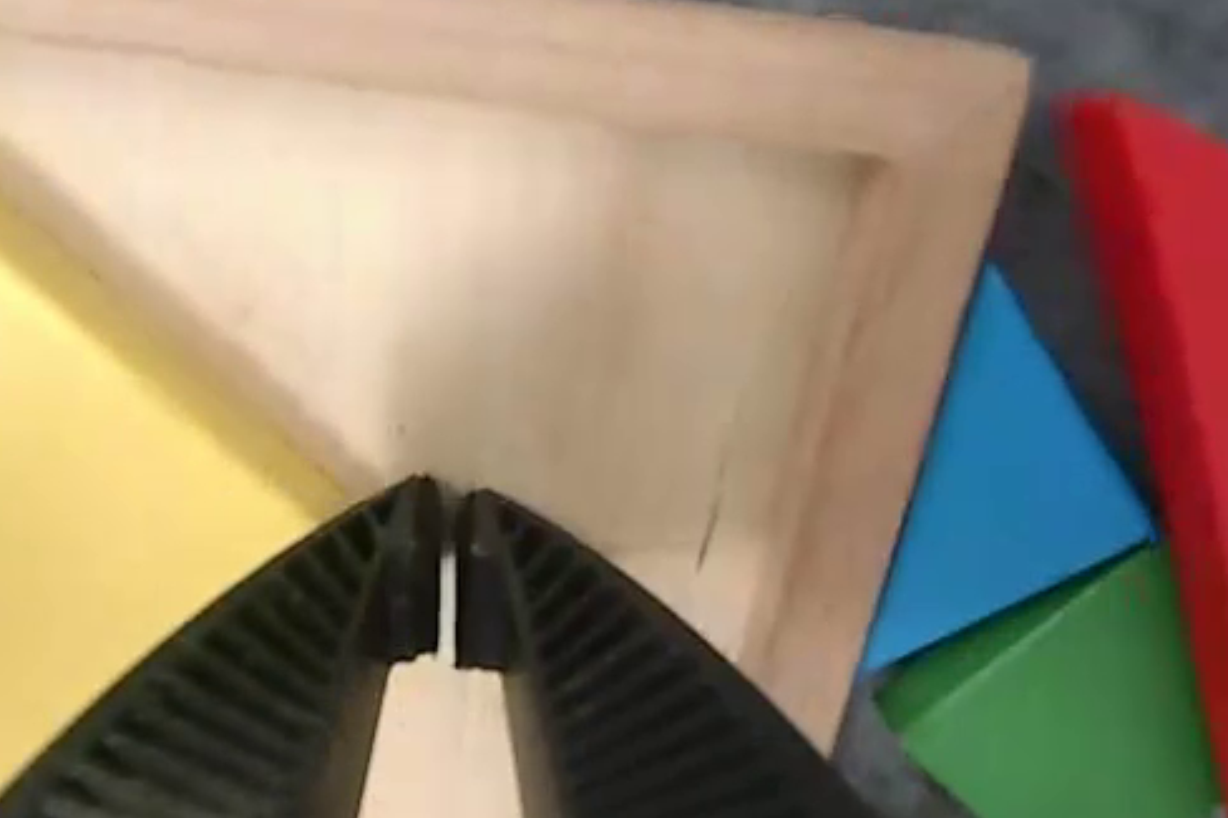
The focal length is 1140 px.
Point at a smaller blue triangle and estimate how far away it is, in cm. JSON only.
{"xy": [997, 476], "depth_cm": 11.6}
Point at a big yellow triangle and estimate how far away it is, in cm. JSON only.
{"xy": [6, 419], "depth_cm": 12.0}
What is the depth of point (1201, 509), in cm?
11.0
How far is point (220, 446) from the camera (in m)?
0.120
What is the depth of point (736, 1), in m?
0.107
